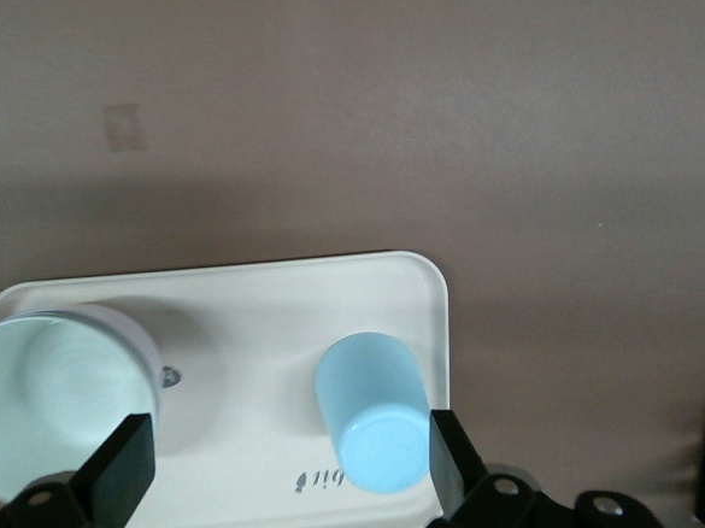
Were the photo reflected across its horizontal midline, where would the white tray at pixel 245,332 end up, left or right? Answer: left
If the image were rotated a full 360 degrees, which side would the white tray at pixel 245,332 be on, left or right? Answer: left
